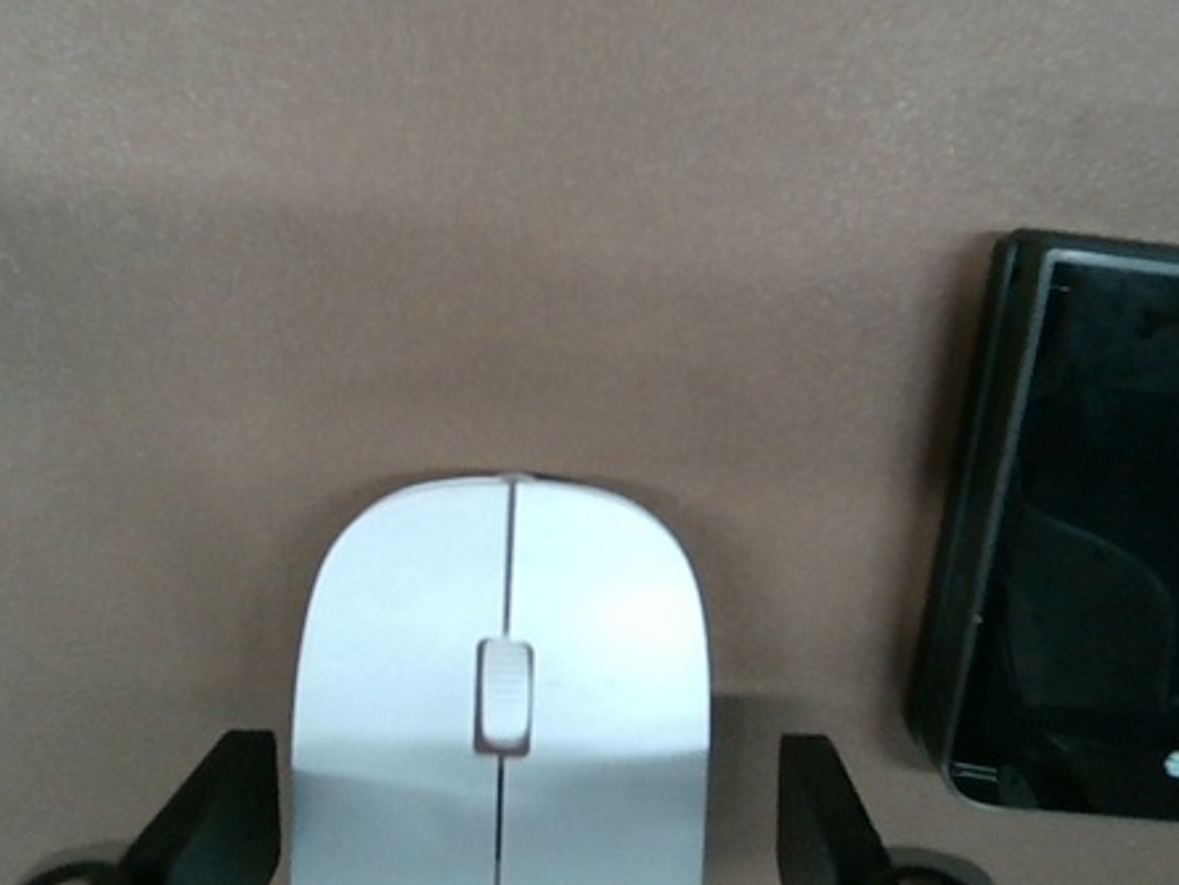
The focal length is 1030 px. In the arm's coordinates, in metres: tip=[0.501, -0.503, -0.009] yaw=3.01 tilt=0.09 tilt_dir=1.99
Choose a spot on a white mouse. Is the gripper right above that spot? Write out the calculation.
White mouse: at (502, 769)
Going straight down, the gripper lands at: (526, 810)
Error right in the picture ≈ -0.003 m
Error up in the picture ≈ 0.021 m
Picture right, in the arm's axes = (cos(yaw), sin(yaw)) = (cos(3.01), sin(3.01)) = (-0.991, 0.131)
Picture up, in the arm's axes = (-sin(yaw), cos(yaw)) = (-0.131, -0.991)
Move = error right × picture right + error up × picture up = -0.003 × (-0.991, 0.131) + 0.021 × (-0.131, -0.991) = (0.000, -0.021) m
Goal = tip + move = (0.501, -0.503) + (0.000, -0.021) = (0.501, -0.524) m
Length of the move = √(0.000² + (-0.021)²) = 0.021 m
Lined up (within 0.02 m)? 0.021 ≥ 0.02, so no
